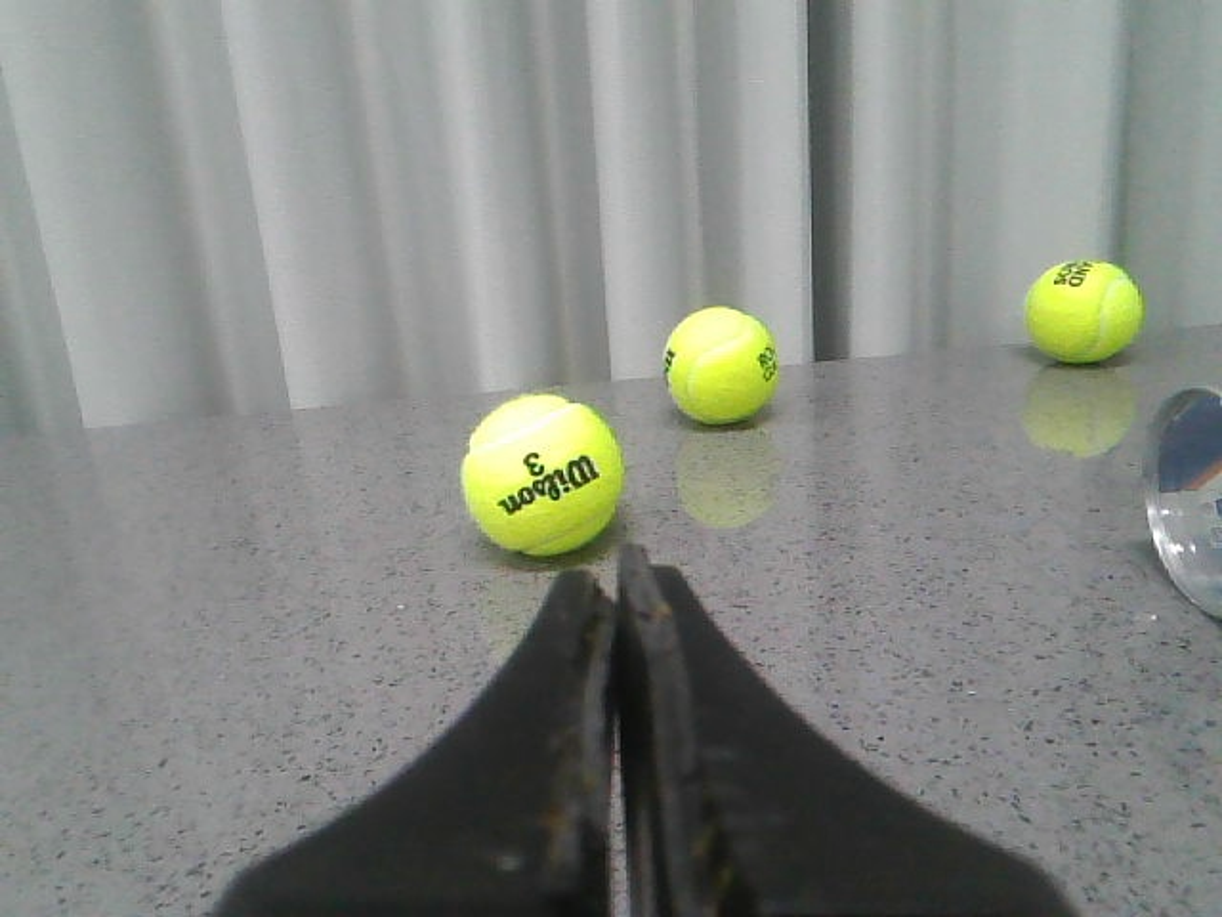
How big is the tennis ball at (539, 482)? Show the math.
Physical span ~ 6.4 cm
Edges: (520, 550), (564, 398)
Span in the image = sqrt((564 - 520)**2 + (550 - 398)**2) = 158 px
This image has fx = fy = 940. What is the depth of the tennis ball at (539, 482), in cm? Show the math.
Distance from the camera = focal length * physical span / span in the image = 940 * 6.4 / 158 = 38.1 cm
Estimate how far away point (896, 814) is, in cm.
6.2
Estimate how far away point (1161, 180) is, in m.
0.660
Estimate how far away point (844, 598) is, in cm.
34.0
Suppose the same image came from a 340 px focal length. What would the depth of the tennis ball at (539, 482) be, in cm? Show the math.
Distance from the camera = focal length * physical span / span in the image = 340 * 6.4 / 158 = 13.8 cm
